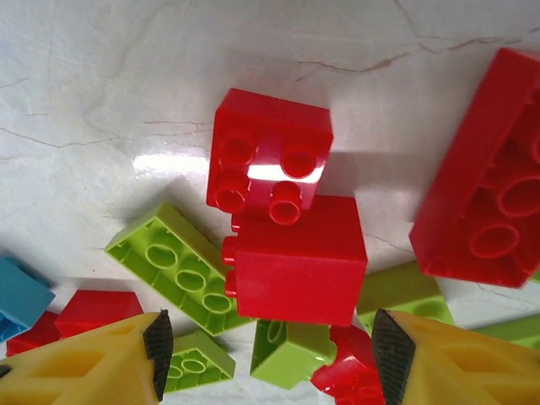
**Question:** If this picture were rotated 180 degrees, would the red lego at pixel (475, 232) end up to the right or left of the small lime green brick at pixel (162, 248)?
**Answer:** Left

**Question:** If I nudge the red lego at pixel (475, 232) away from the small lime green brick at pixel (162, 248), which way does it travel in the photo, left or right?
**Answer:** Right

